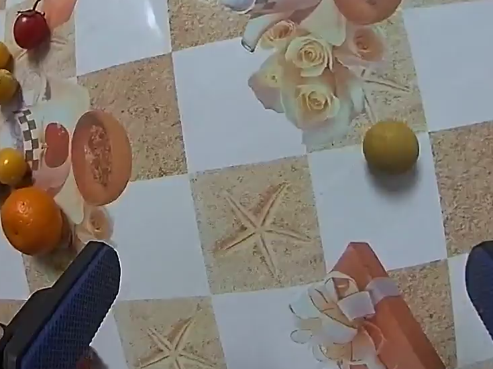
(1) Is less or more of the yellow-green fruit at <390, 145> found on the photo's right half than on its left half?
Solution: more
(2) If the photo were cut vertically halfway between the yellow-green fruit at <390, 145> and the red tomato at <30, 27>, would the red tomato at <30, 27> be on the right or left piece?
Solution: left
